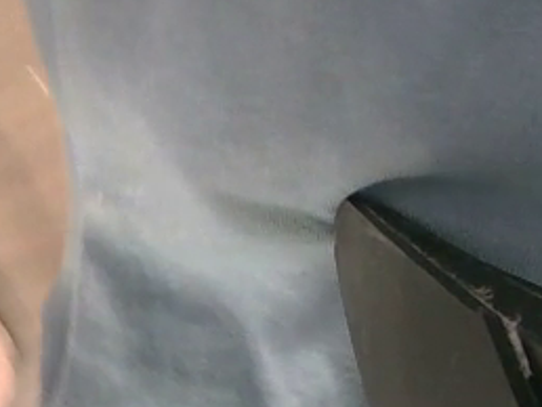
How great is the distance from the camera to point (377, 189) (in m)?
0.139

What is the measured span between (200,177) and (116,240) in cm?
3.2

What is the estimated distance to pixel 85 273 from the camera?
0.599 ft

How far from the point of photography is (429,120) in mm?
126

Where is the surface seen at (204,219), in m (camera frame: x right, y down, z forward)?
(-0.013, 0.003, 0.158)

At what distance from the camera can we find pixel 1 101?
207 mm

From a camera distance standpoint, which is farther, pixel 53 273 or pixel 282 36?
pixel 53 273

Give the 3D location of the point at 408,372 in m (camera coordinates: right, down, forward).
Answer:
(0.018, 0.022, 0.117)

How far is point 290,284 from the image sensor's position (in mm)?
163

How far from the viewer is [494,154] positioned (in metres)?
0.125

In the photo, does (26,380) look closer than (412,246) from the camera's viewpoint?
No

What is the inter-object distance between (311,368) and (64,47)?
0.263 feet

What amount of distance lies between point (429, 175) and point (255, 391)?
72 millimetres

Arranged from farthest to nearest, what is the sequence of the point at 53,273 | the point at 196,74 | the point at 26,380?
the point at 26,380 > the point at 53,273 > the point at 196,74

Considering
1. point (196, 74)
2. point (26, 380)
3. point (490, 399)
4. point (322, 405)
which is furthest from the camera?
point (26, 380)

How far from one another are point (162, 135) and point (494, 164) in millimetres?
57

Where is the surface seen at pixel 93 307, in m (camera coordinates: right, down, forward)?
(-0.040, 0.023, 0.187)

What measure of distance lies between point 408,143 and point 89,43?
61 mm

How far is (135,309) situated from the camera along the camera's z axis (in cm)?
18.3

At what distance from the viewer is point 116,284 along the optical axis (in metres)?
0.181

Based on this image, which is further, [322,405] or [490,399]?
[322,405]

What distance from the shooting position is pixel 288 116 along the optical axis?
13.7cm
